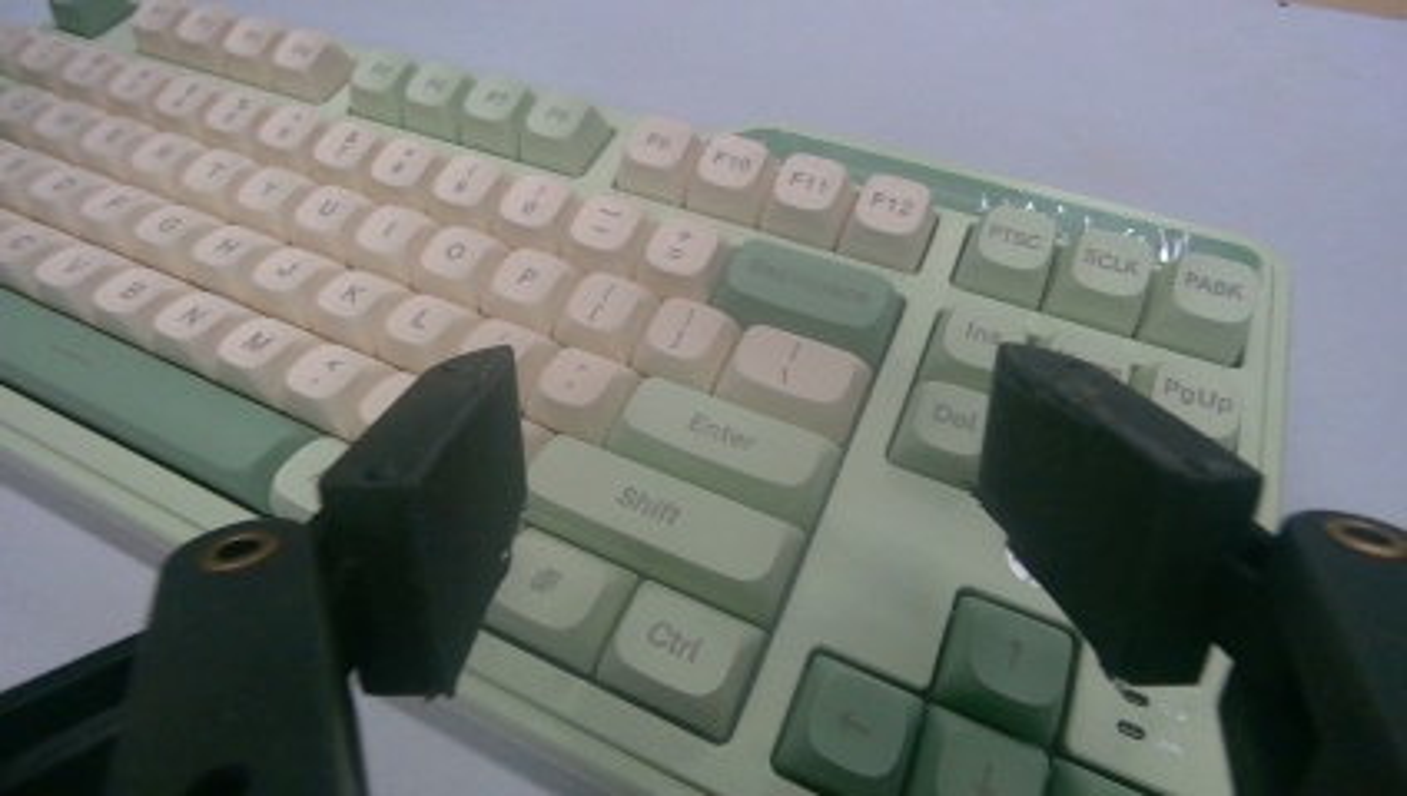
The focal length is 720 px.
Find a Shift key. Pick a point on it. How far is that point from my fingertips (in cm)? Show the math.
Where the fingertips would meet: at (759, 439), depth ≈ 11.2 cm
Shift key: at (701, 542), depth ≈ 12.0 cm
Ahead = object depth - fingertip depth = 12.0 - 11.2 = 0.8 cm
Right of the fingertips ≈ -0.9 cm
Down from the fingertips ≈ 1.8 cm
Total distance = √(ahead² + right² + down²) = √(0.8² + (-0.9)² + 1.8²) = 2.2 cm
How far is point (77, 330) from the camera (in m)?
0.155
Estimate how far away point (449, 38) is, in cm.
28.0
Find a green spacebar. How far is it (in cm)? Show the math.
Position in the image: (144, 402)
Edge pixels: (121, 442), (161, 362)
Apparent span = √((161 - 121)² + (442 - 362)²) = 89 px
True span ≈ 1.8 cm
Depth = focal length · true span / apparent span = 720 · 1.8 / 89 = 14.6 cm
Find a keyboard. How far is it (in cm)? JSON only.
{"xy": [313, 210], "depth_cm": 17.0}
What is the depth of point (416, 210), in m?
0.173
